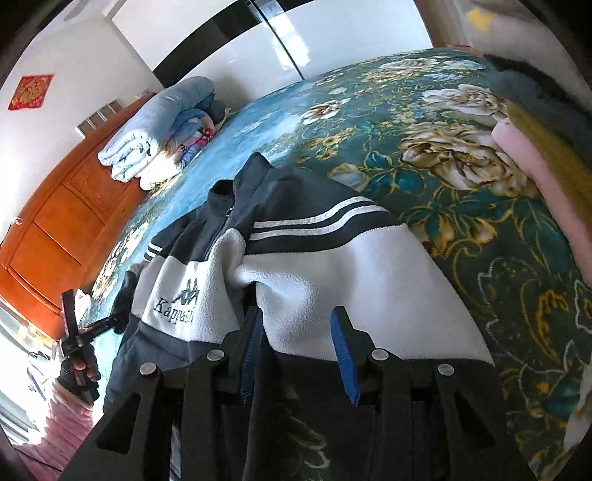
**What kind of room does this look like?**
A bedroom

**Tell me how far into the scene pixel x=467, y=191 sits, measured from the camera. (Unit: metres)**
~0.189m

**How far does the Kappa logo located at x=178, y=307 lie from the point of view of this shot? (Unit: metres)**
~0.299m

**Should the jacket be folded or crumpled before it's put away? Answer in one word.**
Folded

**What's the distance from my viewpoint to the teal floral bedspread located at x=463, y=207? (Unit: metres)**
~0.182m

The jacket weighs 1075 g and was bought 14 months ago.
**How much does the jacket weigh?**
The jacket weighs 1075 g.

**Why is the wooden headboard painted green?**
It's not green; it's orange-brown.

